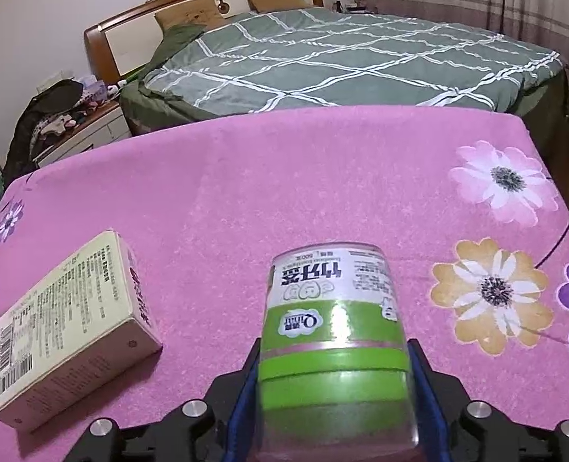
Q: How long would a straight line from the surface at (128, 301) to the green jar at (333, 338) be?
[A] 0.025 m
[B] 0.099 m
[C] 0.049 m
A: [B]
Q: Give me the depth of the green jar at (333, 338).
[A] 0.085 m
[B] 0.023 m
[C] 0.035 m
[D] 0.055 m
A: [A]
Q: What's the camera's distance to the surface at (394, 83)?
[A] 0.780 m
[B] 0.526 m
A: [A]
